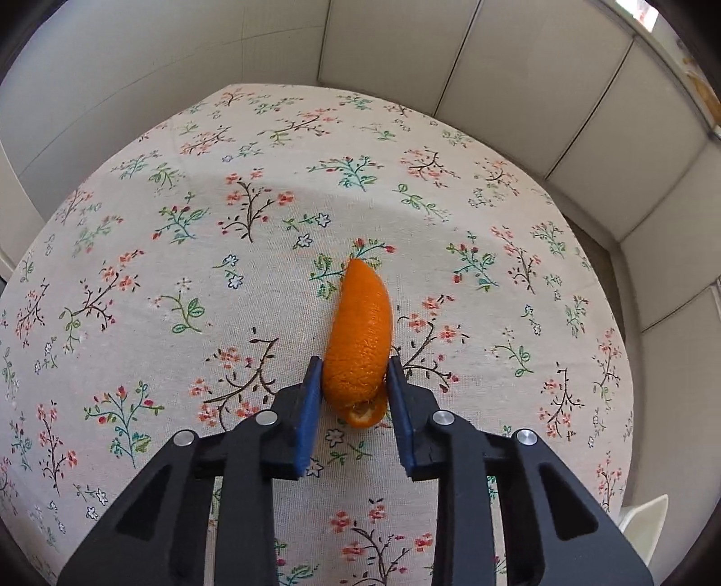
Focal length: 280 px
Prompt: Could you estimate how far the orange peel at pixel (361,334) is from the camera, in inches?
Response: 4.6

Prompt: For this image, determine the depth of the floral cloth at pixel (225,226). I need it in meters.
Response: 0.159

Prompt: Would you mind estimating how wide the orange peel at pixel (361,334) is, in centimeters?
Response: 2.8

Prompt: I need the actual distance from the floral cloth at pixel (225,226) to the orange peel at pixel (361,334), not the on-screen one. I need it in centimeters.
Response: 11.2

